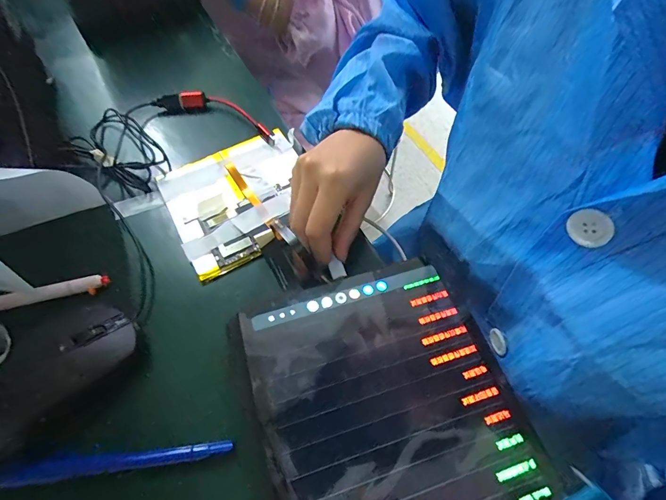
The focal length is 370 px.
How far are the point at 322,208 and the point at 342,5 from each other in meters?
0.388

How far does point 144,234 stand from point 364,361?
222mm

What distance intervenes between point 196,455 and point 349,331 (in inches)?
4.77

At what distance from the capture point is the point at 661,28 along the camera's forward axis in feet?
0.460

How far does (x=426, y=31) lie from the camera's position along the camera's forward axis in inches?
13.31

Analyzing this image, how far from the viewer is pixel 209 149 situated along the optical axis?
397mm

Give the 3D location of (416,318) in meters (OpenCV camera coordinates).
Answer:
(0.056, 0.047, 0.251)

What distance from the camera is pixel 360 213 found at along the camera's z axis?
28.0 centimetres

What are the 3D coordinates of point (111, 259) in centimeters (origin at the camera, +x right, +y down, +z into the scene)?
(-17.8, 0.7, 29.8)

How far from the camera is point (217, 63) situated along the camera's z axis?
0.758 meters

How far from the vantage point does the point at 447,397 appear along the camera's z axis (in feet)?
0.738

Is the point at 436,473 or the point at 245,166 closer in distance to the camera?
the point at 436,473

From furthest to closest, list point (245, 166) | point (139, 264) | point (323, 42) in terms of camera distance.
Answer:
1. point (323, 42)
2. point (245, 166)
3. point (139, 264)

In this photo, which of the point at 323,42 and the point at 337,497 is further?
the point at 323,42

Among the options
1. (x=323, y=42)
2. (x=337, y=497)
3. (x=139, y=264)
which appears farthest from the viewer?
(x=323, y=42)

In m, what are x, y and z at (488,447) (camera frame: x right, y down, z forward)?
(0.089, 0.113, 0.211)

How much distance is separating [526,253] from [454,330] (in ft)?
0.220

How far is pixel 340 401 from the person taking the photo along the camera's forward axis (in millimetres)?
225

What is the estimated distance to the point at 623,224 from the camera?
17.2 centimetres

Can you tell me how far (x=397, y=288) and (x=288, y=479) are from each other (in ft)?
0.443

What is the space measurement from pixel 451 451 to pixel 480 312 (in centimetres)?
11.4

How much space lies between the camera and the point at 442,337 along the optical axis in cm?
24.4

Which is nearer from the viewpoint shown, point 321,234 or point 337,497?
point 337,497
